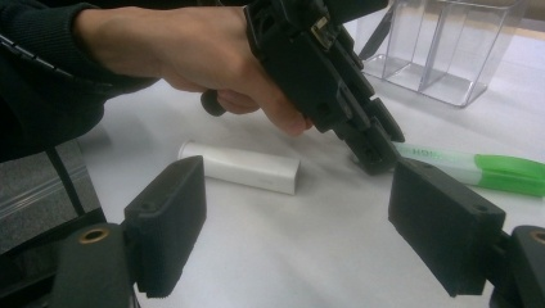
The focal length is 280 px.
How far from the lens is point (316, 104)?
0.156m

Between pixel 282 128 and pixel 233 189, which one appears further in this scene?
pixel 233 189

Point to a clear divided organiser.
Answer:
(444,51)

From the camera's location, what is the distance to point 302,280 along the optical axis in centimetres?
15.6

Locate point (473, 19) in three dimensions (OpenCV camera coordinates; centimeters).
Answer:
(15.6, -10.4, 21.5)

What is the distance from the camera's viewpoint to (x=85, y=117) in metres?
0.228

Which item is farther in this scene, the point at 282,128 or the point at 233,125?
the point at 233,125

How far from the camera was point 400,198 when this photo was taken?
0.311ft

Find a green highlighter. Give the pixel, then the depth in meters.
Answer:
(476, 168), 0.185 meters

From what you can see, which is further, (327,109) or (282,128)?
(282,128)

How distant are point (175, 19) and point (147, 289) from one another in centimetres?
16.1

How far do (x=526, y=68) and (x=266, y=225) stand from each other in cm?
33.4

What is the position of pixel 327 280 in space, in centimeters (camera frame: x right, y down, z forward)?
(3.0, 7.0, 15.4)

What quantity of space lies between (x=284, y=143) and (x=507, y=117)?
0.647ft

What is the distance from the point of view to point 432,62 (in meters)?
0.255

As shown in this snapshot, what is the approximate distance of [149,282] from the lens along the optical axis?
6.9 centimetres

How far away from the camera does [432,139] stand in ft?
0.761

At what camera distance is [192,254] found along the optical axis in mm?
173

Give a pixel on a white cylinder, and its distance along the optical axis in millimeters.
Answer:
[241,167], 198 millimeters

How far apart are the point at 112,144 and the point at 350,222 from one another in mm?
225
